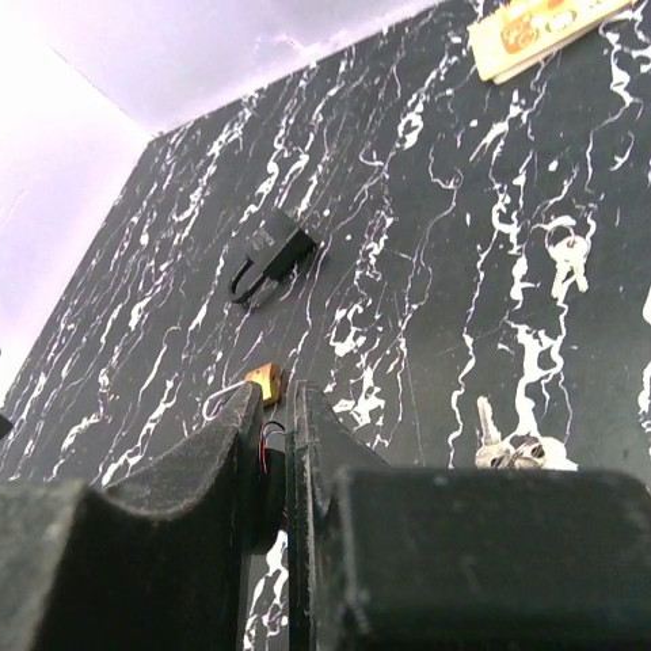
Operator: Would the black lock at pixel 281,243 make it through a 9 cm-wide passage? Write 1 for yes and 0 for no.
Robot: 1
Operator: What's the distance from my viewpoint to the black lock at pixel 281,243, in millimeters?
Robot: 436
